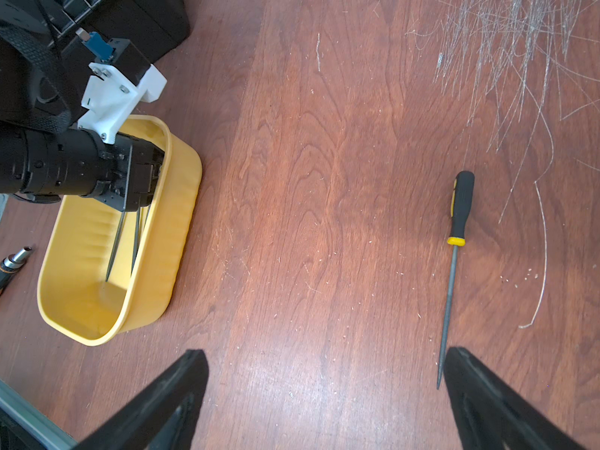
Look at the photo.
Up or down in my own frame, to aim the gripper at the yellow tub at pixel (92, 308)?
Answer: For pointing at the yellow tub at pixel (92, 308), the required vertical shift in the gripper's own frame is down.
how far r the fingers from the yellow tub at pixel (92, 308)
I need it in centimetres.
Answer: 39.0 cm, roughly.
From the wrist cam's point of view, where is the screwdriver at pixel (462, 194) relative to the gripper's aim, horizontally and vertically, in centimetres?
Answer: 11.4 cm right and 1.1 cm up to line up with the screwdriver at pixel (462, 194).
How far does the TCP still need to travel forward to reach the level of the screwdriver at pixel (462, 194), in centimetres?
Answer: It's 14.1 cm.
